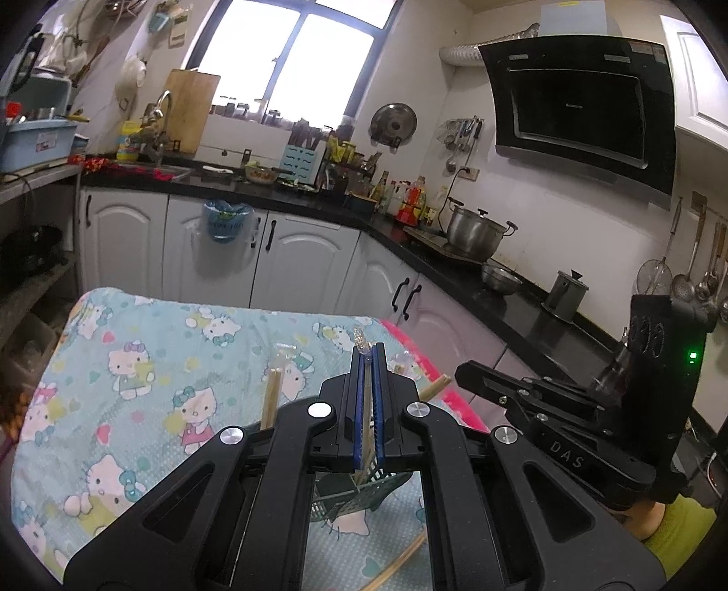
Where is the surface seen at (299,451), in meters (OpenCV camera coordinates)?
(-0.016, 0.041, 0.062)

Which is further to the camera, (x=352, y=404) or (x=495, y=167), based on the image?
(x=495, y=167)

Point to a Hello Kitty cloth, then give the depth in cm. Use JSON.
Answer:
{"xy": [149, 363], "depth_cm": 34.4}

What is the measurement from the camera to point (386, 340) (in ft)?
2.225

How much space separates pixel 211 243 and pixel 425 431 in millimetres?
1110

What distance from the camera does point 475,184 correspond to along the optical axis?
1369mm

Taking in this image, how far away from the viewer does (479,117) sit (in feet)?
4.389

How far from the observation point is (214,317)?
52.3 cm

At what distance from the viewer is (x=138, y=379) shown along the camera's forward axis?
0.305m

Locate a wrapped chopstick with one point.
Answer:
(359, 339)

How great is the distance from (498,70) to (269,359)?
1.420 metres

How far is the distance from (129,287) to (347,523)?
1.193 metres

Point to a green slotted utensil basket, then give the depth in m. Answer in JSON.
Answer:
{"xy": [364, 493], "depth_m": 0.227}

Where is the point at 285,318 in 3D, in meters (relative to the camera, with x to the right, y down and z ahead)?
(-0.176, 0.065, 0.620)

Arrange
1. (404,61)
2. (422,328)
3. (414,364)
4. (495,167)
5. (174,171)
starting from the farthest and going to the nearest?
(404,61)
(495,167)
(174,171)
(422,328)
(414,364)

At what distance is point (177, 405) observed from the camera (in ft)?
1.012

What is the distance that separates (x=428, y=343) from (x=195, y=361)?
24.66 inches

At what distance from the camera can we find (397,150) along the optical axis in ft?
5.356

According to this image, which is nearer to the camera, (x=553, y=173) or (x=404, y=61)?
(x=553, y=173)

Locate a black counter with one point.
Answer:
(455, 269)

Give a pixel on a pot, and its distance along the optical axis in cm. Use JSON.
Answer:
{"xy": [472, 227], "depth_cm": 96.6}

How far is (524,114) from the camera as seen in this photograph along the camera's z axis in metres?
0.910
